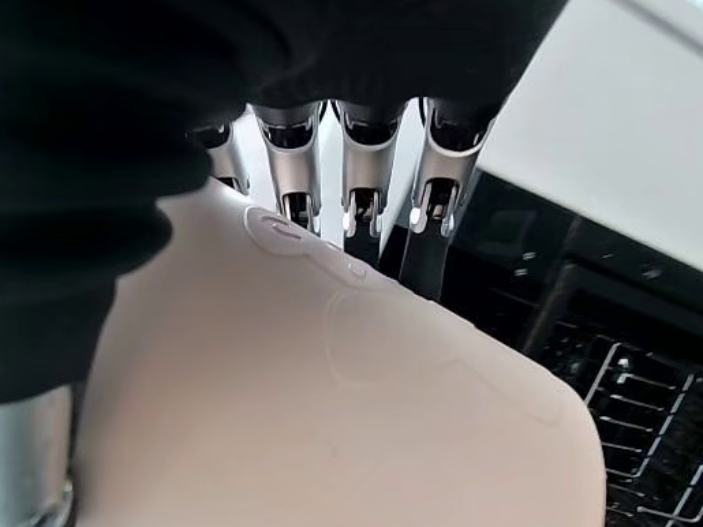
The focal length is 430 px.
<question>From where this photo was taken, how far away is the spot at pixel x=669, y=129?</question>
<answer>26.8 centimetres</answer>
<question>For this photo, is the spot at pixel x=557, y=389 or the spot at pixel x=182, y=458 closer to the camera?</question>
<answer>the spot at pixel x=182, y=458</answer>
<question>Please estimate how far the spot at pixel x=285, y=242 lies from the spot at pixel x=429, y=97.</question>
<answer>4.0 centimetres</answer>
<question>Using depth, how far is the spot at pixel x=284, y=292 from the spot at pixel x=669, y=129?</question>
<answer>28.2 centimetres</answer>
